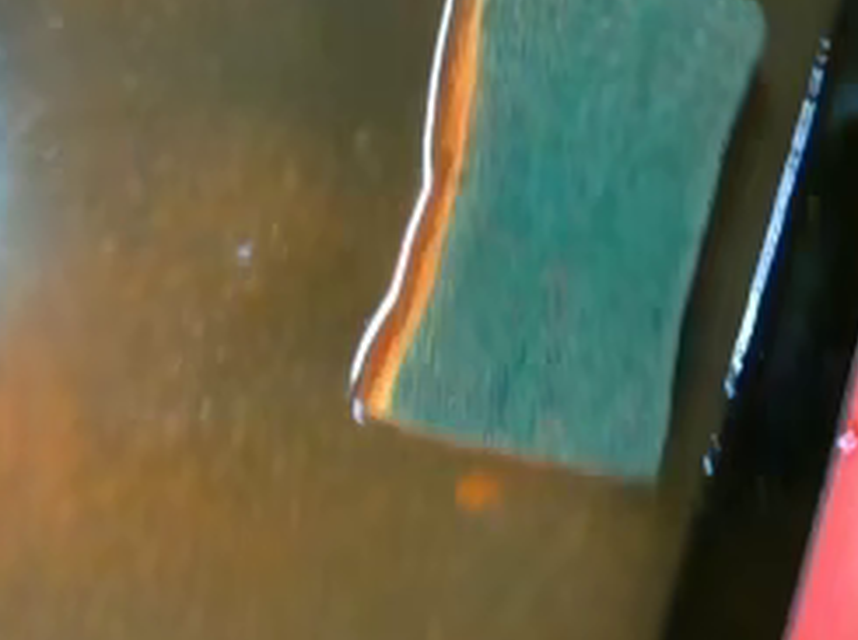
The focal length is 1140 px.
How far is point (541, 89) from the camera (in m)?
0.196
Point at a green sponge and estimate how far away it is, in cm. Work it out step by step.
Position in the image: (593, 50)
Endpoints: (428, 166), (703, 235)
Span in the image = sqrt((703 - 428)^2 + (235 - 166)^2) = 284 px
True span ≈ 5.1 cm
Depth = focal length * true span / span in the image = 1140 * 5.1 / 284 = 20.5 cm
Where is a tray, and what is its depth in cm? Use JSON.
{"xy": [57, 169], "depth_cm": 20.5}
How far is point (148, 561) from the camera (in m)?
0.213
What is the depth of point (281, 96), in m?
0.213
